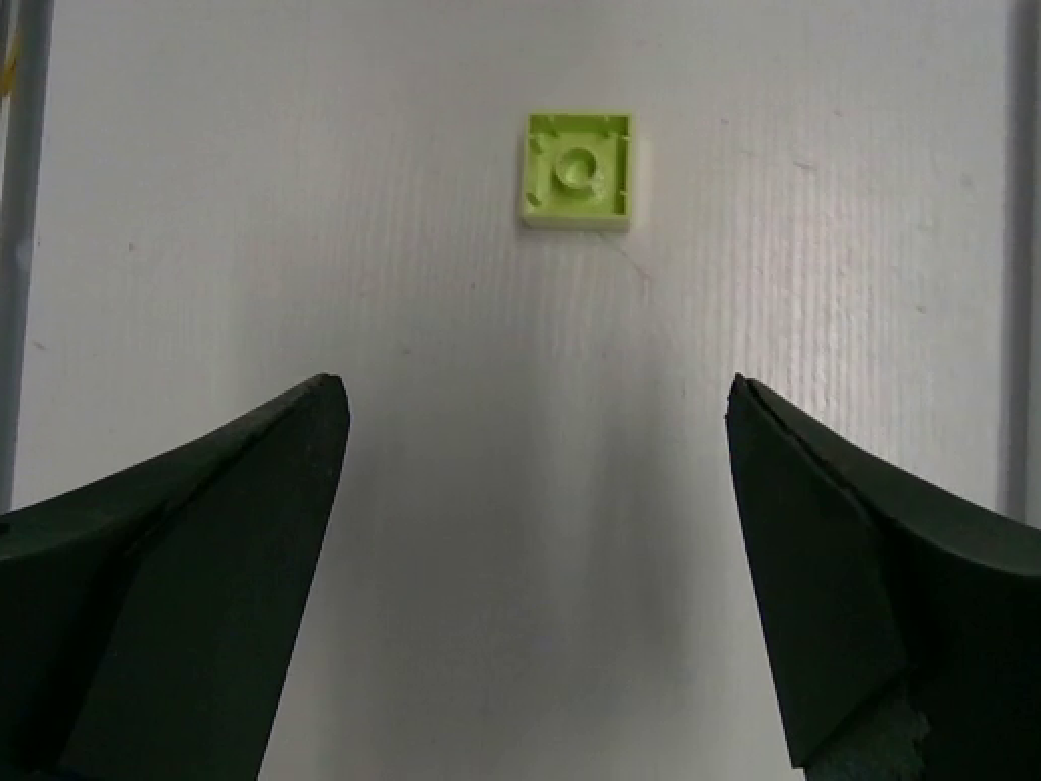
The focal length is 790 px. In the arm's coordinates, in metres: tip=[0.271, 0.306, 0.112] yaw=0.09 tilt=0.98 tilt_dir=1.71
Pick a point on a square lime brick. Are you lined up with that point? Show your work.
Square lime brick: at (578, 155)
Spot straight below the gripper: (571, 390)
Offset right in the image ≈ 0.004 m
Offset up in the image ≈ 0.068 m
Image right, in the arm's axes = (cos(yaw), sin(yaw)) = (cos(0.09), sin(0.09)) = (0.996, 0.090)
Image up, in the arm's axes = (-sin(yaw), cos(yaw)) = (-0.090, 0.996)
Move = offset right · image right + offset up · image up = 0.004 · (0.996, 0.090) + 0.068 · (-0.090, 0.996) = (-0.002, 0.068) m
Target = tip + move = (0.271, 0.306) + (-0.002, 0.068) = (0.269, 0.374) m
Distance to move = √((-0.002)² + 0.068²) = 0.068 m
Lined up (within 0.02 m)? 0.068 ≥ 0.02, so no
